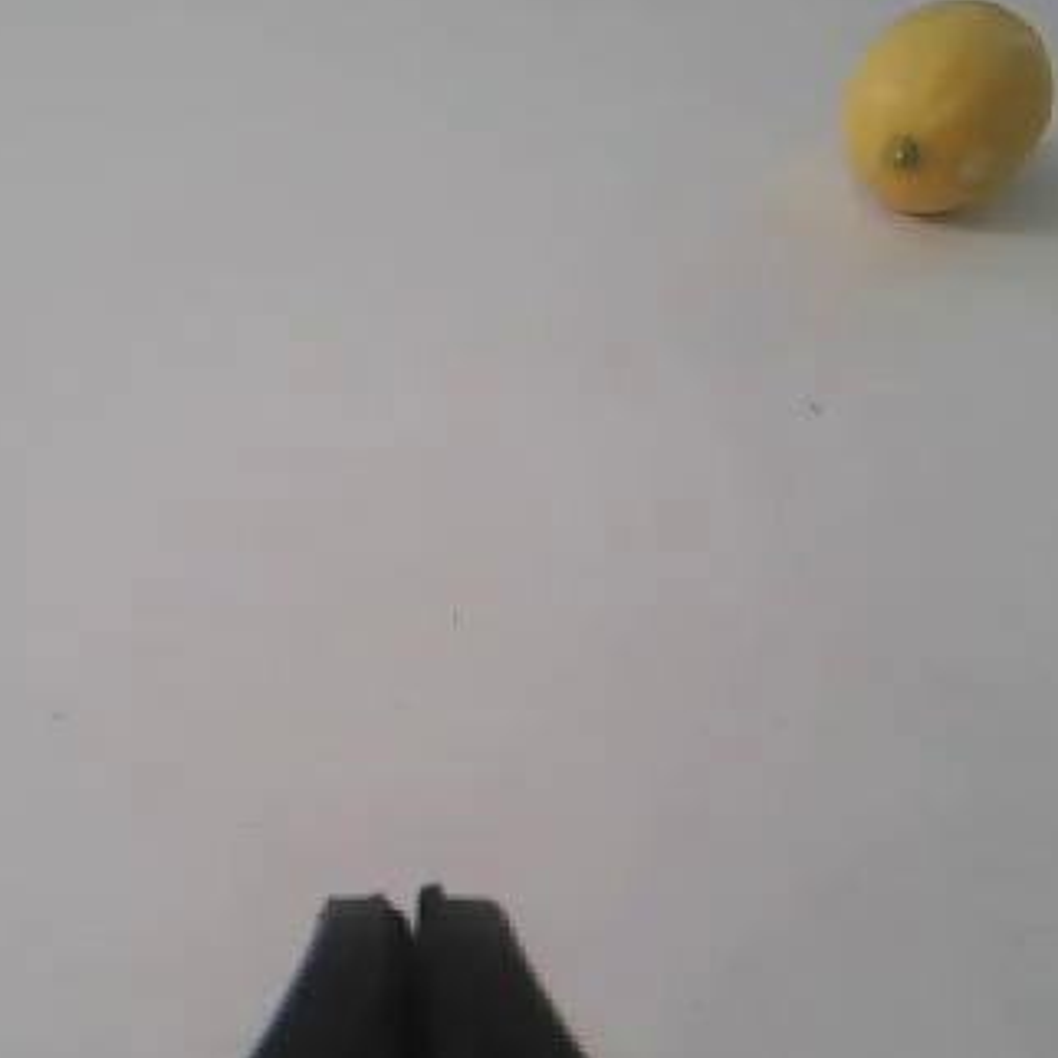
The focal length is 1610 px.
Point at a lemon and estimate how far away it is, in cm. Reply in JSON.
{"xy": [951, 110], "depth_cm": 45.7}
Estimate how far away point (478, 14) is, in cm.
62.2
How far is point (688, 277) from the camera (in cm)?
46.8
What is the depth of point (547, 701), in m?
0.332
